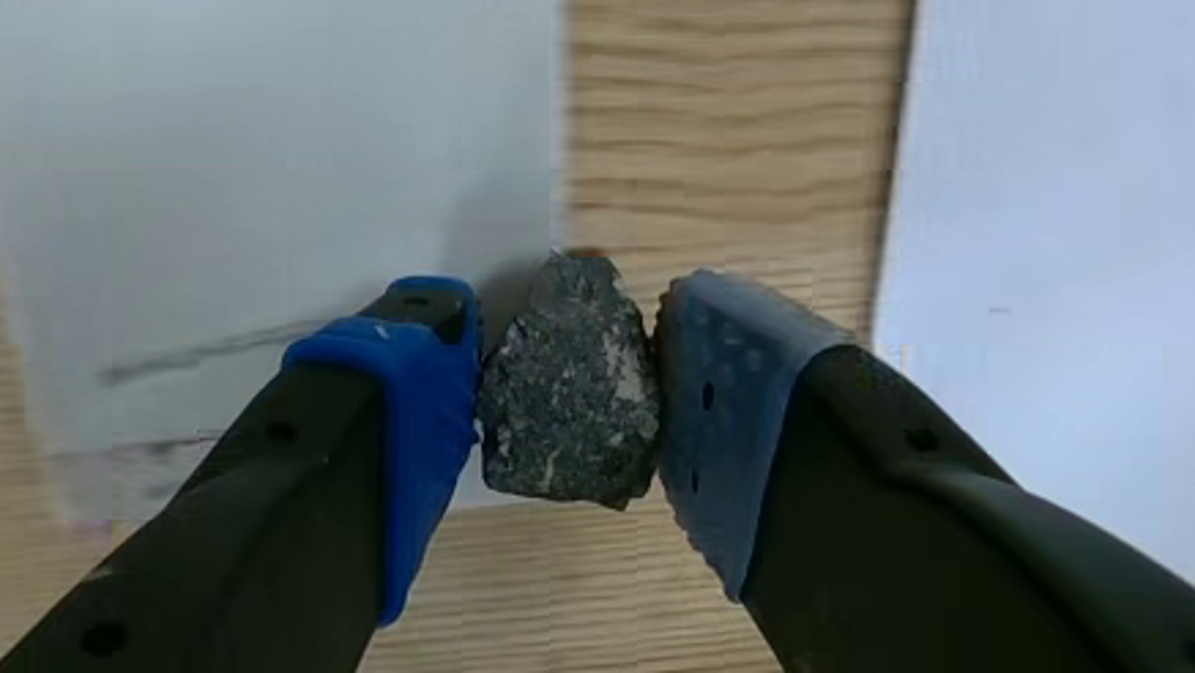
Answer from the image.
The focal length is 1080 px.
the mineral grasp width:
0.021 m
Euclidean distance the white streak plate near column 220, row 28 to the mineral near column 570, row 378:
0.055 m
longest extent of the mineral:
0.031 m
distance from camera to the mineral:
0.127 m
